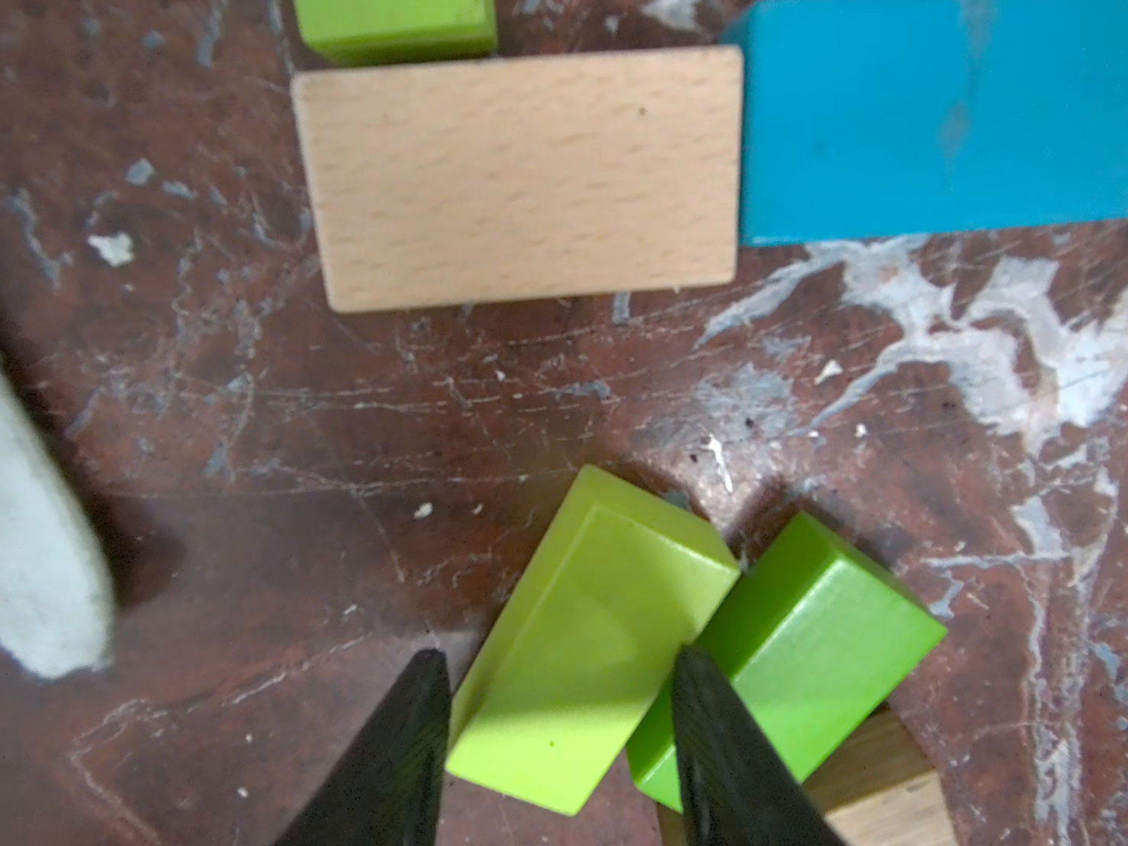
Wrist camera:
The pale wood block seen at <545, 176> is how far from the camera? [millimetres]
71 mm.
What's the span of the pale wood block seen at <545, 176> along its longest direction? [millimetres]
59 mm.
Measure how far the pale wood block seen at <545, 176> and the blue block seen at <939, 108> are from each other. [millimetres]
56 mm.
